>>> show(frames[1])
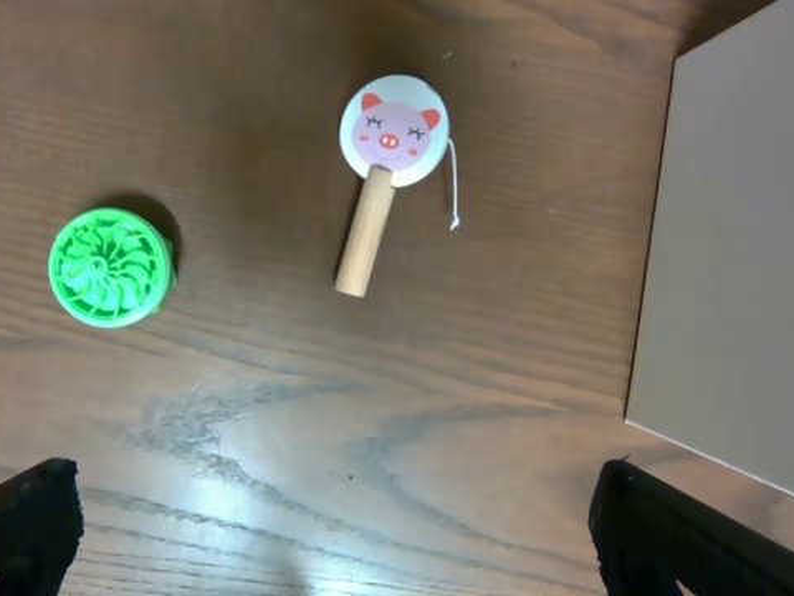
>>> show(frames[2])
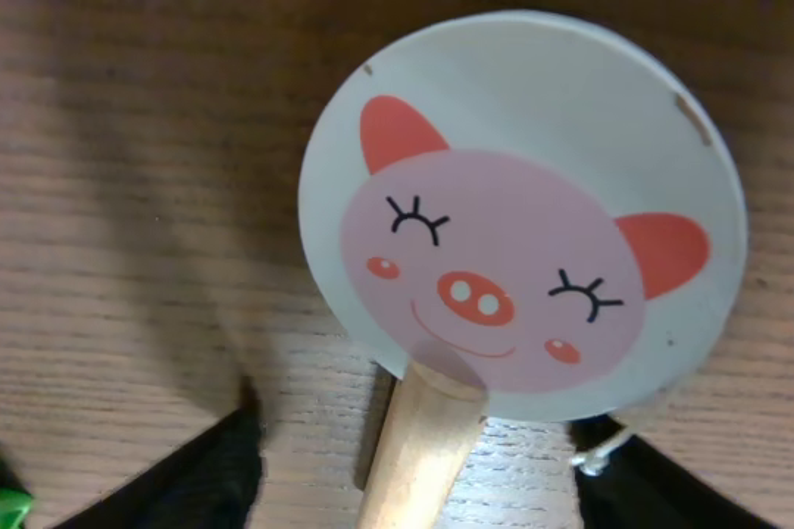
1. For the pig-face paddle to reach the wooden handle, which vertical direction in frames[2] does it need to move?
down
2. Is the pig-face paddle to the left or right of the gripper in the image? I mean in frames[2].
right
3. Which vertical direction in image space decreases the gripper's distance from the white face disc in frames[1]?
up
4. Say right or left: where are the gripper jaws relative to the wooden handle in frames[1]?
left
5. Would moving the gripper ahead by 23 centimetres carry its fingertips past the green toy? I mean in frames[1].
yes
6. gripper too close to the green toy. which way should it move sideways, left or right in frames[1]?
right
